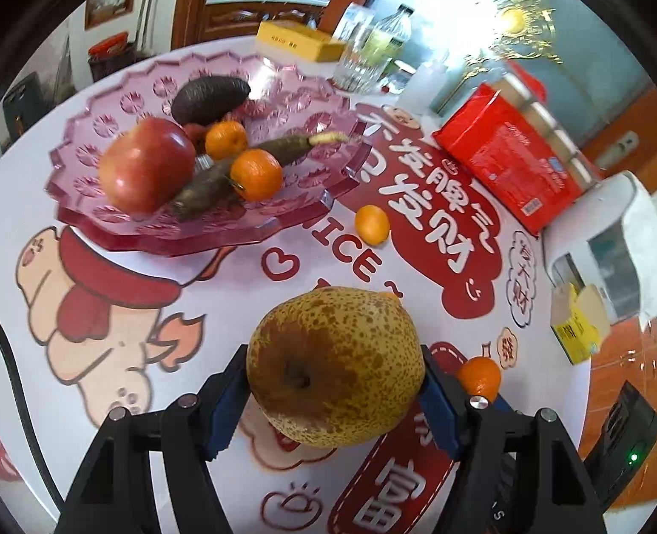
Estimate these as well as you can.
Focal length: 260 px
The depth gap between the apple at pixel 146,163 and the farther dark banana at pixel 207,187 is 4.4 centimeters.
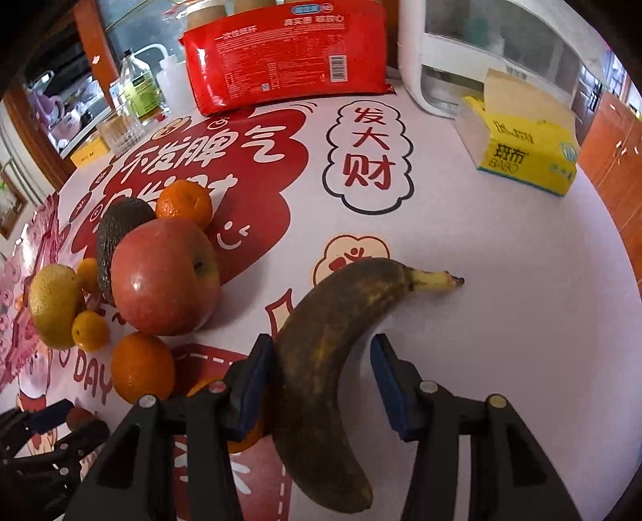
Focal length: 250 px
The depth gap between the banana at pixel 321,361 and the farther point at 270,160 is 11.4 centimeters.
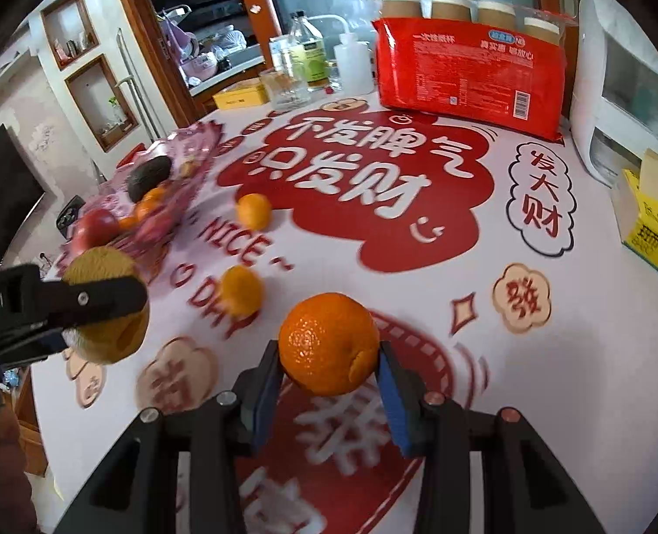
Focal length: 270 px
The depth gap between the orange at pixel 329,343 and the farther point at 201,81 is 98.7 centimeters.
